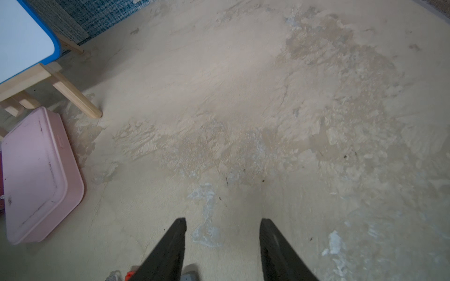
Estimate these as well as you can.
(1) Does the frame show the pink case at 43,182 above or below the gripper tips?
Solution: In the frame, the pink case at 43,182 is above the gripper tips.
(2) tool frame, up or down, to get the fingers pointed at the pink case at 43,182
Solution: For pointing at the pink case at 43,182, the required vertical shift in gripper coordinates is down.
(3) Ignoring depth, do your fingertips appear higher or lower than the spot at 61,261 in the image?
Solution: The fingertips are higher in the image.
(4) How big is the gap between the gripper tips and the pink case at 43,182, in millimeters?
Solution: From the fingertips, the distance to the pink case at 43,182 comes to 266 mm.
